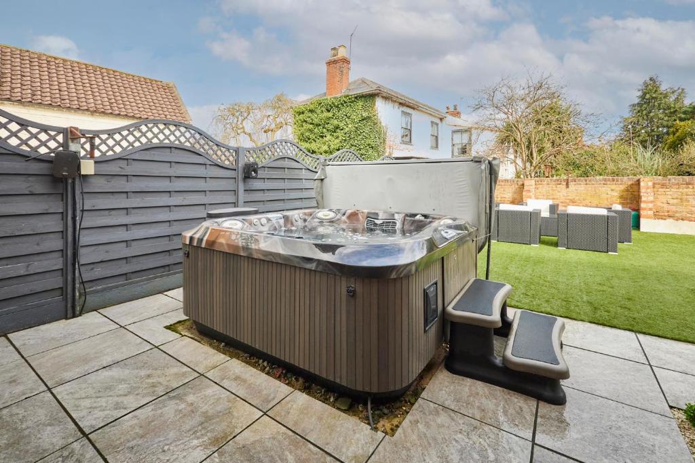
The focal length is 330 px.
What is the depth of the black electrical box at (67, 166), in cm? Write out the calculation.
Endpoints: (65, 150), (65, 178)
Actual span: about 21.6 cm
Span in pixels = 178 - 150 = 28 px
Depth = focal length * actual span / span in pixels = 330 * 21.6 / 28 = 254.6 cm
